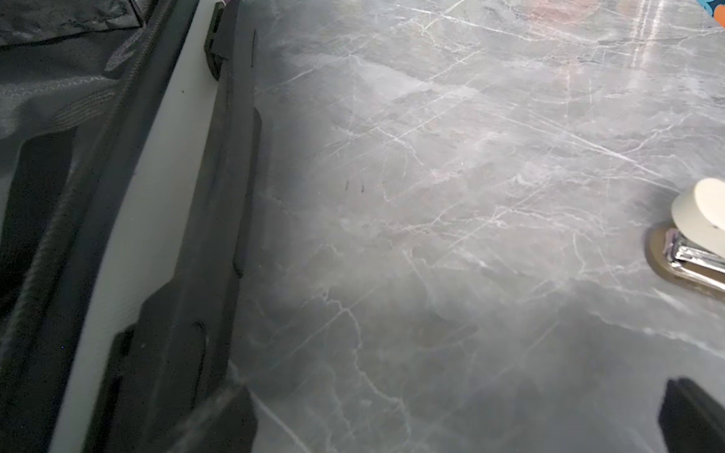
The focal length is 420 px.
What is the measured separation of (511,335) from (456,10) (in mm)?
259

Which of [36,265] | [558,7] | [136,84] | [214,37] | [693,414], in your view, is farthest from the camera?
[558,7]

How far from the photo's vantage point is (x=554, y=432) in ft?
0.517

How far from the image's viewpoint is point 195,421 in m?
0.088

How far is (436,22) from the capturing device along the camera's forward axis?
320mm

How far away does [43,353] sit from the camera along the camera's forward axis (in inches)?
4.40

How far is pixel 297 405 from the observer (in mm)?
190

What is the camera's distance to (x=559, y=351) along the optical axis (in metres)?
0.170

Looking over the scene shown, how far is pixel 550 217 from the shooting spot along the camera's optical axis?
0.202 m

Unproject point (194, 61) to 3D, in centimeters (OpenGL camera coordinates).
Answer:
(-7.2, 6.9, -19.5)

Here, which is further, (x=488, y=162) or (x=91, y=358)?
(x=488, y=162)

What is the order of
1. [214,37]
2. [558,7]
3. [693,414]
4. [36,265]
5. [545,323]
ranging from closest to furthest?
[693,414] < [36,265] < [545,323] < [214,37] < [558,7]

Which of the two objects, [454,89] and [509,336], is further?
[454,89]

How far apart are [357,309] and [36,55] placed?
0.244 meters

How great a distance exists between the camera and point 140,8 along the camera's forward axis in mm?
261

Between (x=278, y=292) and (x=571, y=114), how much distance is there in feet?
0.634

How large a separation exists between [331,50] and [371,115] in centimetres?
8.6

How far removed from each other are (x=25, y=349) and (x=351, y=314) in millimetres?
117

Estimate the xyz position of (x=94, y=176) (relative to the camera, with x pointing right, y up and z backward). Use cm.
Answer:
(-7.3, 1.5, -13.5)

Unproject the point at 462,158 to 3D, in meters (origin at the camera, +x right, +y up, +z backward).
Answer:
(0.060, 0.037, -0.238)

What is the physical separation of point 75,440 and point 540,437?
13.9cm

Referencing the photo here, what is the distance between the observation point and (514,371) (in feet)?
0.565

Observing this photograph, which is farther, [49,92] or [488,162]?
[49,92]
